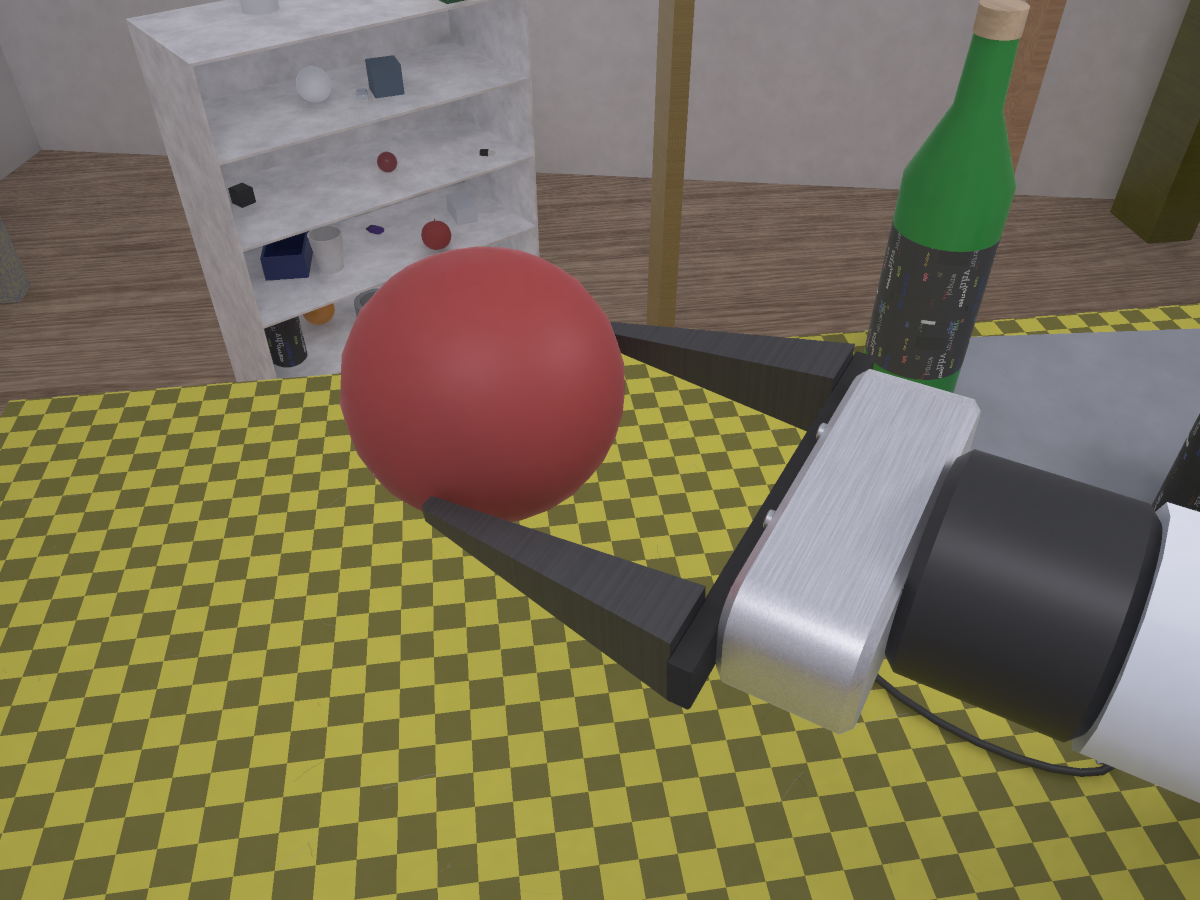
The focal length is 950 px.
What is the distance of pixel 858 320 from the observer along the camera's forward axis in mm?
2543

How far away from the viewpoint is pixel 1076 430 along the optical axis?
750 mm

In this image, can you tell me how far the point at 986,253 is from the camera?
66.9 centimetres

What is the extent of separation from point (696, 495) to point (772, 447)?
83 millimetres

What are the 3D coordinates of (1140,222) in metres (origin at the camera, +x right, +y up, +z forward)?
(1.635, 0.688, 2.884)

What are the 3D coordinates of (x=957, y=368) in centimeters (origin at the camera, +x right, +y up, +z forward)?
(27.7, 6.3, 73.9)

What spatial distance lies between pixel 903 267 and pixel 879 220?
8.040ft

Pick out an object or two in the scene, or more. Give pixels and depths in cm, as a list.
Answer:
- bottle [950, 216]: 64.7 cm

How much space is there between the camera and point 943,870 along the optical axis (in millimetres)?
484

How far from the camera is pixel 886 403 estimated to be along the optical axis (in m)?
0.24

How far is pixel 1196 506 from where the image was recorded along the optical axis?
600 mm

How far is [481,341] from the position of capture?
0.782 ft

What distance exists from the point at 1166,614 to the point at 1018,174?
10.736ft

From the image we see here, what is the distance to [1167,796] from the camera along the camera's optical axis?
0.52 m

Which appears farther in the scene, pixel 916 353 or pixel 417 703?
pixel 916 353

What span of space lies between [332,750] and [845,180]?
2973 mm

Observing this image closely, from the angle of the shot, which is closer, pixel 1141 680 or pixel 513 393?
pixel 1141 680

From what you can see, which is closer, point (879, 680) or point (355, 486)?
point (879, 680)
